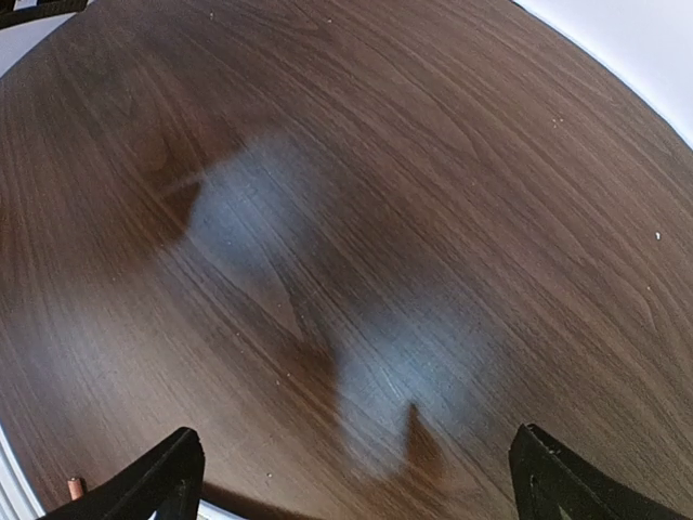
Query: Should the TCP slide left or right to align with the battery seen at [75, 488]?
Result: left
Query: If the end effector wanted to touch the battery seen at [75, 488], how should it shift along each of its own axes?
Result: 20.6cm left; 14.1cm down; 3.3cm forward
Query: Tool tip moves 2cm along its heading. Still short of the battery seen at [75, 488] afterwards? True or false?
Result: true
